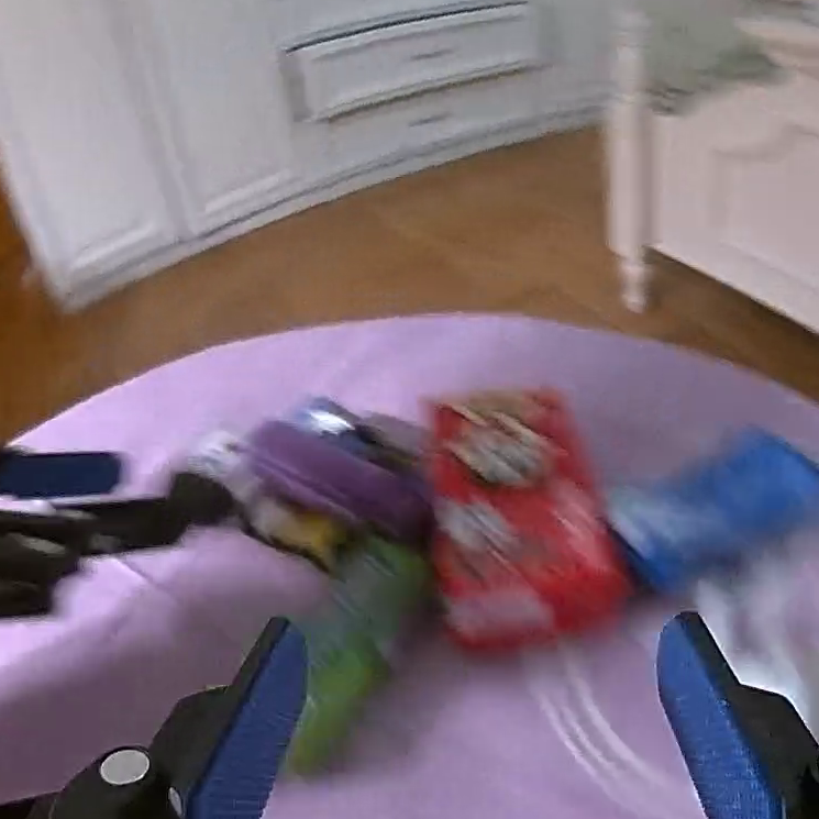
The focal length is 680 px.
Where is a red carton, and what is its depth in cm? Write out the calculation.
Pixel: (527, 561)
Endpoints: (434, 533), (601, 498)
Apparent size = sqrt((601 - 434)**2 + (533 - 498)**2) = 171 px
Real size ~ 5.5 cm
Distance = focal length * real size / apparent size = 680 * 5.5 / 171 = 21.9 cm
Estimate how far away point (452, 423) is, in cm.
24.2
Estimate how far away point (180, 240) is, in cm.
190.5
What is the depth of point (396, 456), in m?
0.263
